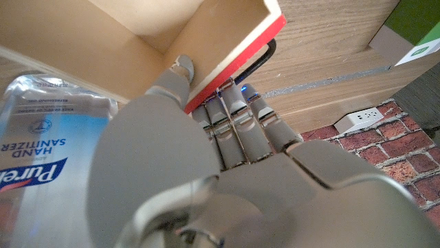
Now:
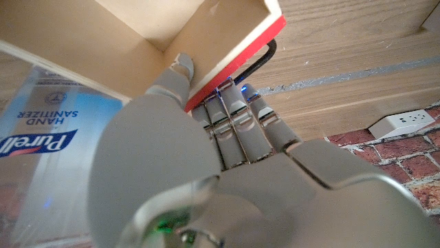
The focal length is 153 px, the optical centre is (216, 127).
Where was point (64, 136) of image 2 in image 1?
[55, 165]
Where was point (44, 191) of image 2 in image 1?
[41, 223]
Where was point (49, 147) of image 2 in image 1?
[41, 179]
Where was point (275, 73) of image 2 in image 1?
[252, 84]
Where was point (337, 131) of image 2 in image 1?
[309, 129]
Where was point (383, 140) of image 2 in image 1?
[345, 134]
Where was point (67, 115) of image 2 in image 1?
[54, 144]
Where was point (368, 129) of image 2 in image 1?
[333, 125]
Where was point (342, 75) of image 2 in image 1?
[309, 83]
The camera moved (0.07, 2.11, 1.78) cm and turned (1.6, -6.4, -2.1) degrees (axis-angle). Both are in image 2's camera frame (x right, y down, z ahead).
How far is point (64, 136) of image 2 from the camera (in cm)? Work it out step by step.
In image 1: (55, 165)
Lens distortion: small
Corrected for the turn = (55, 165) rotated by (-1.6, 6.4, 2.1) degrees = (85, 160)
Parallax in y = 160 - 136 = 24 px
Pixels from centre = 160 - 127 = 33 px
Depth = (focal length * move down - pixels from centre * move ahead) / parallax = (153 * 2.11 - 33 * 1.78) / 24 = (322.83 - 58.74) / 24 = 264.09 / 24 = 11.0 cm
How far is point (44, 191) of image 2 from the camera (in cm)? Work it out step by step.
In image 1: (41, 223)
Lens distortion: small, but non-square pixels can throw off triangulation
Estimated depth ~ 9.7 cm
